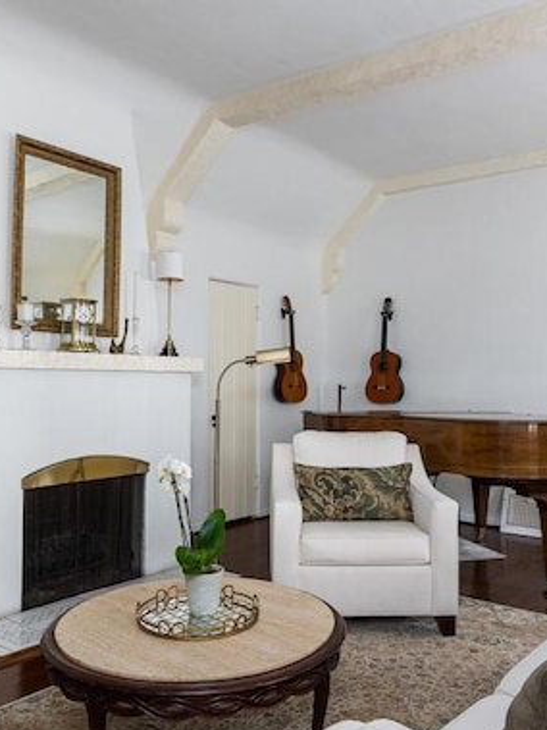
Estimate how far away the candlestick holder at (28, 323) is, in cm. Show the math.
Edge pixels: (27, 298), (27, 349)
Real size ≈ 27.2 cm
Apparent size = 349 − 298 = 51 px
Focal length ≈ 690 px
Distance from the camera = focal length × real size / apparent size = 690 × 27.2 / 51 = 368.0 cm
